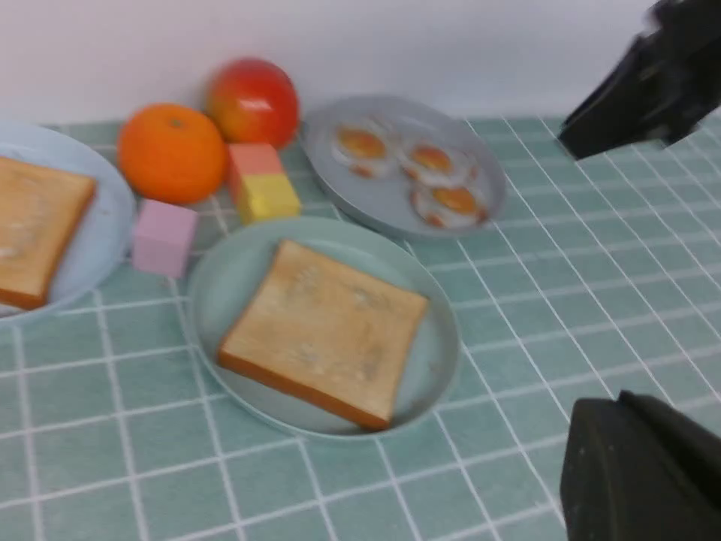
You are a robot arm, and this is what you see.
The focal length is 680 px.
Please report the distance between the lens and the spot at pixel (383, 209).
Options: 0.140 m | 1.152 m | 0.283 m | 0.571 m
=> 0.571 m
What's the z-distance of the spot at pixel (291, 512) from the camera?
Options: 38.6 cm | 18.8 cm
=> 38.6 cm
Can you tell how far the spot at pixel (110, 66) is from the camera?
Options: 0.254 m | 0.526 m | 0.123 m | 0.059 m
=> 0.526 m
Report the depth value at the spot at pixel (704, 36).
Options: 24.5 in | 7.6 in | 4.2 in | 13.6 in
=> 13.6 in
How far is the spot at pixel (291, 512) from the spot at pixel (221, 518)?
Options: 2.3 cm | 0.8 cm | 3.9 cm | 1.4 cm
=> 3.9 cm
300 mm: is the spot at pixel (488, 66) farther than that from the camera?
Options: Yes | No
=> Yes
